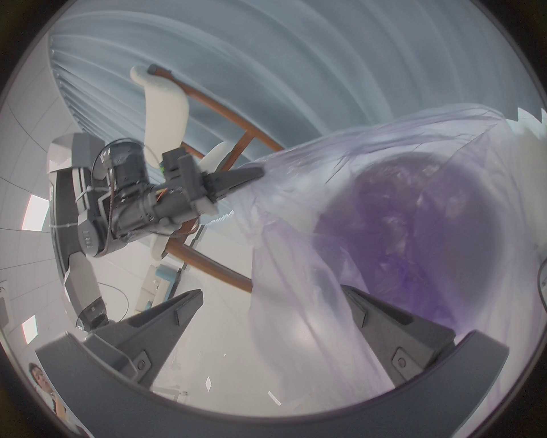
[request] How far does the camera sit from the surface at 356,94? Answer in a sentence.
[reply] The distance from the camera to the surface at 356,94 is 0.331 m.
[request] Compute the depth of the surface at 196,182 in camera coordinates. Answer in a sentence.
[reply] The scene depth at the surface at 196,182 is 0.134 m.
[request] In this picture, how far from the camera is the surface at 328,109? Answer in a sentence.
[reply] Relative to the camera, the surface at 328,109 sits at a depth of 0.373 m.
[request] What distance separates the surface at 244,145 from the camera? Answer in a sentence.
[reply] As far as I can tell, the surface at 244,145 is 0.408 m from the camera.
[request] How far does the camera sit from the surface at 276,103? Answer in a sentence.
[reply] In this image, the depth of the surface at 276,103 is roughly 0.453 m.
